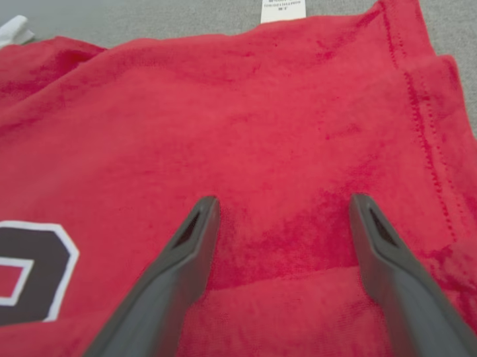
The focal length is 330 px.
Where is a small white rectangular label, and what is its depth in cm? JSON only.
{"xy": [281, 8], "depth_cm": 19.3}
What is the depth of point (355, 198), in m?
0.101
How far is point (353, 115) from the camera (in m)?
0.133
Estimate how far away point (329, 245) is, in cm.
10.5
